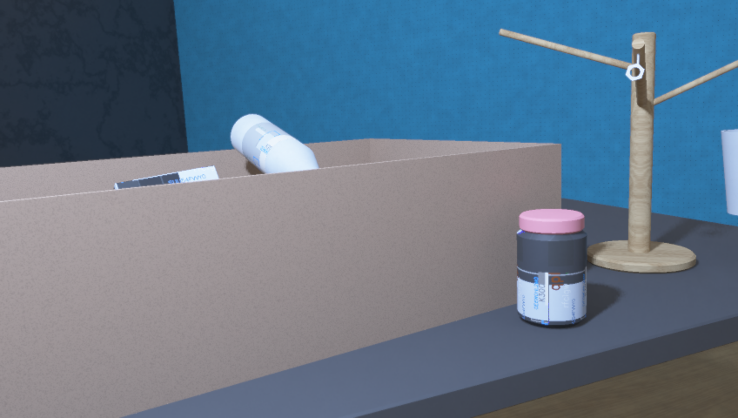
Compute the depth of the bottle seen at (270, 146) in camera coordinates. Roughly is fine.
75 centimetres
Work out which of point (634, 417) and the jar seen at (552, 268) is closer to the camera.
The jar seen at (552, 268)
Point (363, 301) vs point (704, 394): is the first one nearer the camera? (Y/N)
Y
